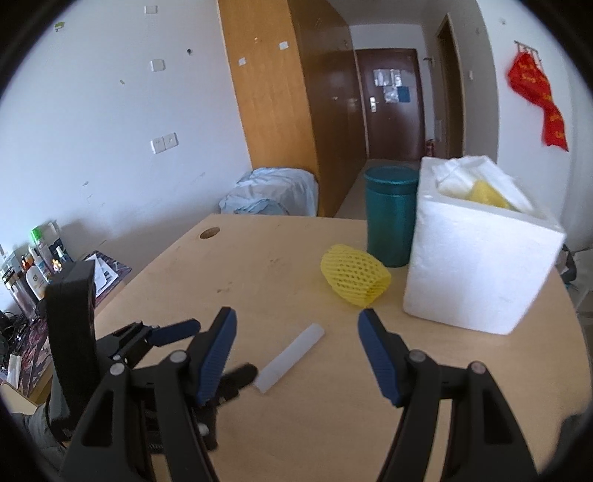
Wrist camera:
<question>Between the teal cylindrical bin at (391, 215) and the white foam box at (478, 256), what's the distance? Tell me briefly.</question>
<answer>~148 mm</answer>
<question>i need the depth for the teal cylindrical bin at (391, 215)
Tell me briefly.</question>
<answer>About 297 mm.</answer>
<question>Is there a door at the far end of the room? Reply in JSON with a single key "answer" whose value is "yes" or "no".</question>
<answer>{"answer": "yes"}</answer>
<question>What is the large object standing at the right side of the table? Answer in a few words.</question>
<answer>A white foam box</answer>
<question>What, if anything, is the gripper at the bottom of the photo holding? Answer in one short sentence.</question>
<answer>The gripper is not holding anything.</answer>
